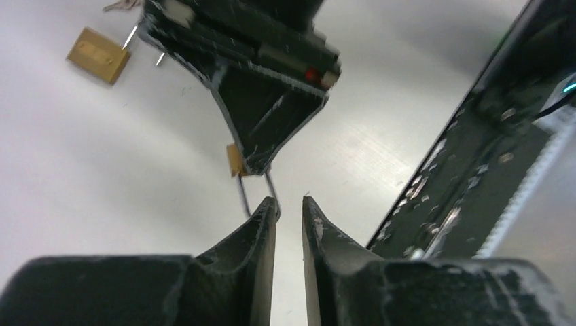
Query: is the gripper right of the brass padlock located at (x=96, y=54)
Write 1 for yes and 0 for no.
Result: 1
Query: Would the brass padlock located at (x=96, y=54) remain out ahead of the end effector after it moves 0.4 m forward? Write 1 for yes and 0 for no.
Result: 0
